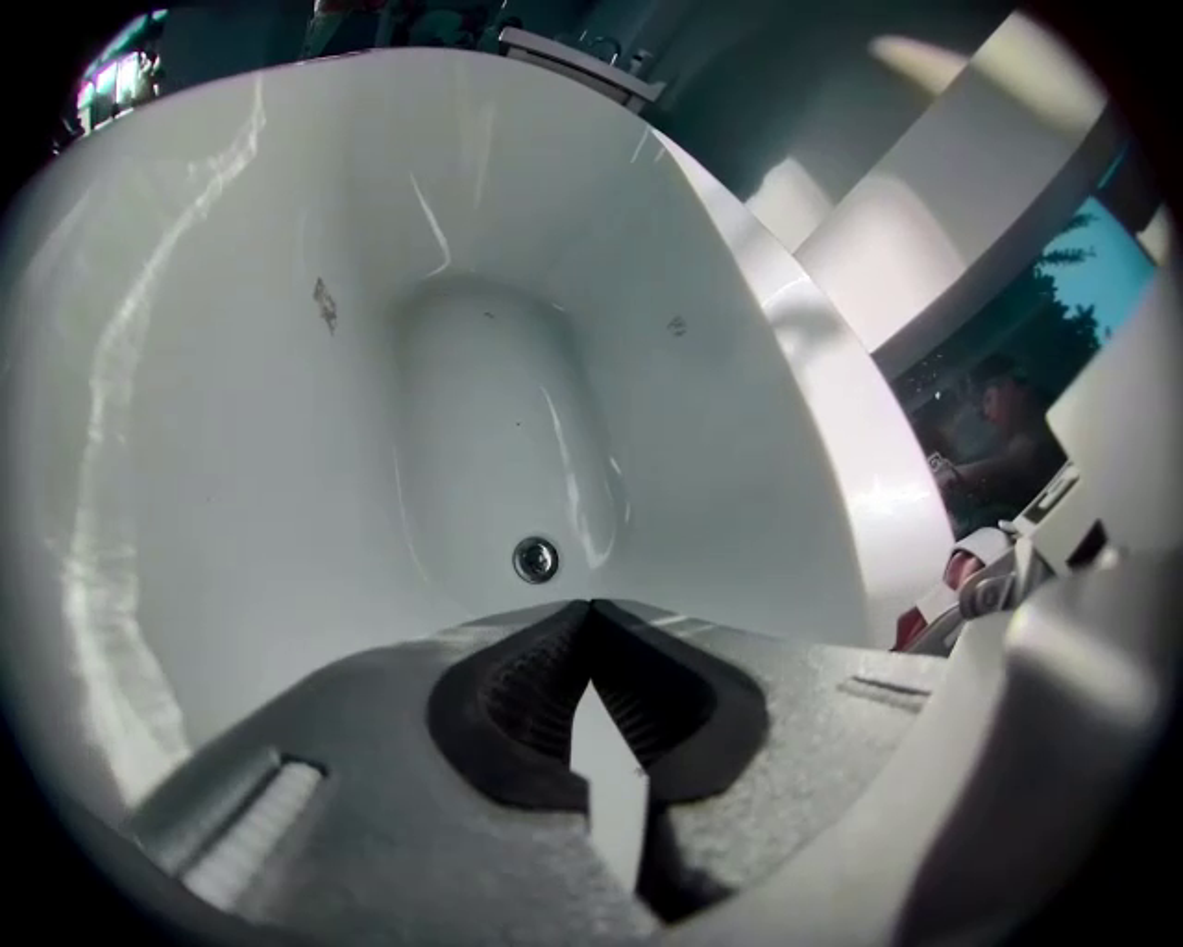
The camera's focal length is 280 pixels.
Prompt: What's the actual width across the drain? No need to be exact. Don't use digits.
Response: Sixty-eight millimetres

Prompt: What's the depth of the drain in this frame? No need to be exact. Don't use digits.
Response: Three hundred ninety-eight millimetres

